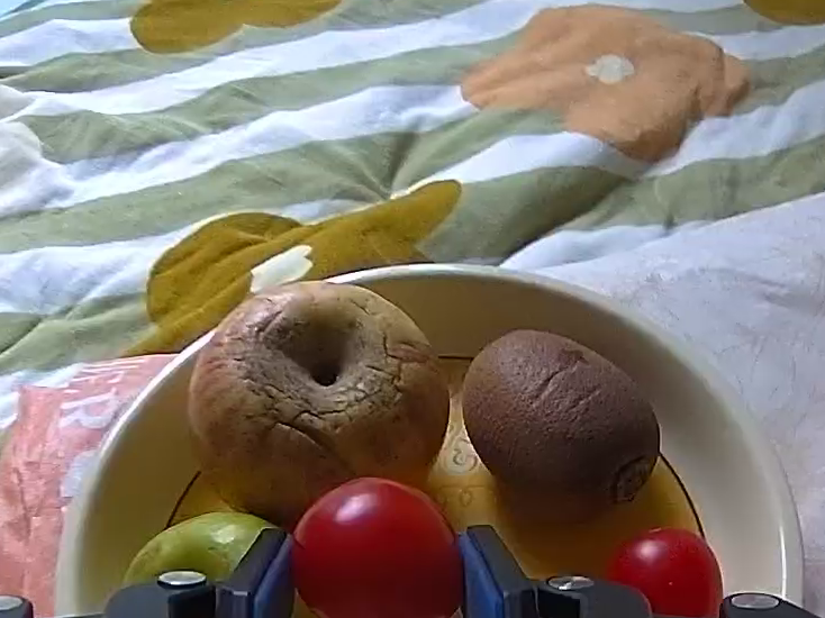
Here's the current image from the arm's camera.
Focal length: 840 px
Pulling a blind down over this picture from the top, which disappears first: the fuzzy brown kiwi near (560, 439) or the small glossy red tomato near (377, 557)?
the fuzzy brown kiwi
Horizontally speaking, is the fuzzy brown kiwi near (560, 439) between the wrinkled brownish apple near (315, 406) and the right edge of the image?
yes
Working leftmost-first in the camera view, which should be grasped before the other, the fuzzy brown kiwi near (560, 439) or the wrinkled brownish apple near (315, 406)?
the wrinkled brownish apple
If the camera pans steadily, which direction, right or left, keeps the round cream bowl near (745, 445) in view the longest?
right
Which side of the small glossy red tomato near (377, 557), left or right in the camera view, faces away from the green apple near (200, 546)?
right
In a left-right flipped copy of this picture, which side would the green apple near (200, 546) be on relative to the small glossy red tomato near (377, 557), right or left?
right
